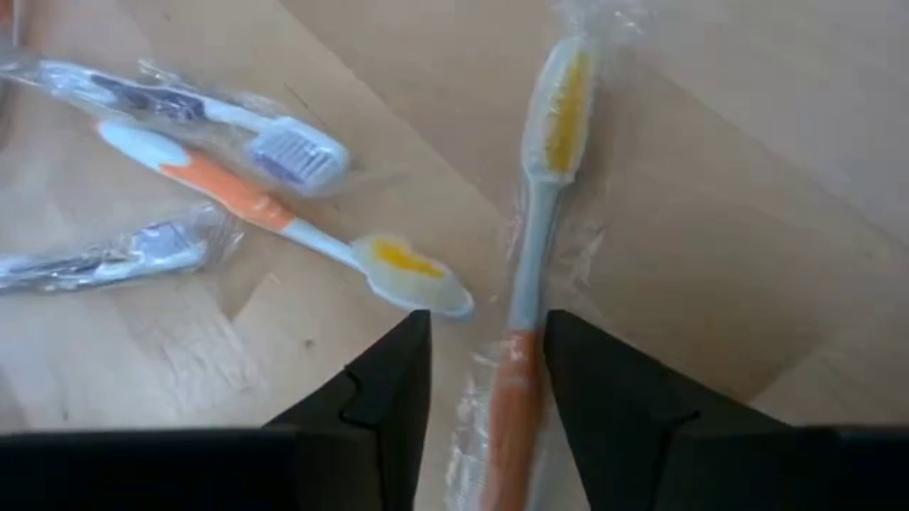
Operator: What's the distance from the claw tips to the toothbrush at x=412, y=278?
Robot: Distance is 27 millimetres.
